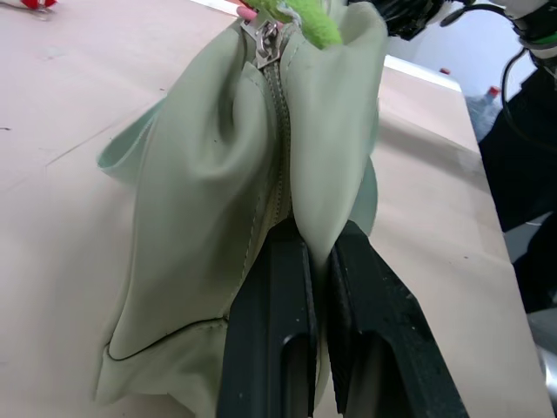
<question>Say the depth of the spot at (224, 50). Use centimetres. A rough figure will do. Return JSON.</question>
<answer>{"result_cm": 10}</answer>
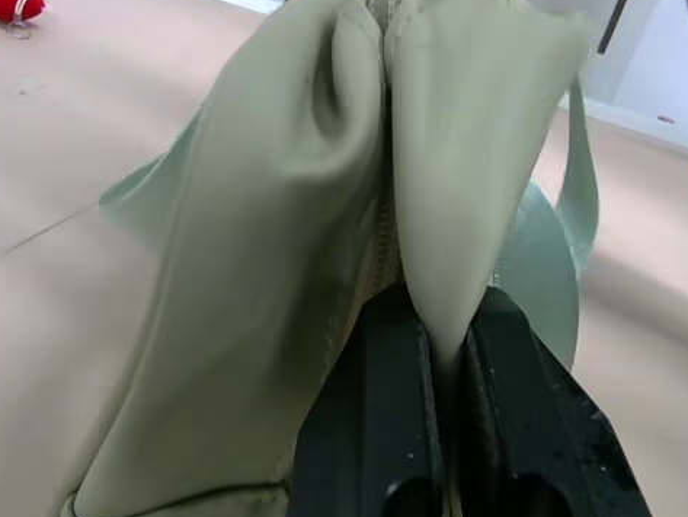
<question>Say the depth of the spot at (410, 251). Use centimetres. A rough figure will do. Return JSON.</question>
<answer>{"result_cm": 8}</answer>
